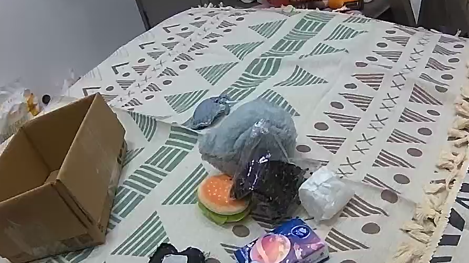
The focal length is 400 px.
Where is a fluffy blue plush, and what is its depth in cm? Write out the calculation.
Pixel: (258, 126)
Edge pixels: (199, 149), (293, 123)
Size in pixels = √((293 − 199)² + (149 − 123)²) = 98 px
True size ≈ 10.1 cm
Distance from the camera = focal length × true size / size in pixels = 400 × 10.1 / 98 = 41.2 cm
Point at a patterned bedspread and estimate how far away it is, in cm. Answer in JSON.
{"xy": [404, 109], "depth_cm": 47.7}
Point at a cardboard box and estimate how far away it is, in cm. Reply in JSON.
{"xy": [44, 200], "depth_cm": 36.0}
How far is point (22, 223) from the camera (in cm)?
37.6
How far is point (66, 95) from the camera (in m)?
0.73
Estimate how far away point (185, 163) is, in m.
0.48
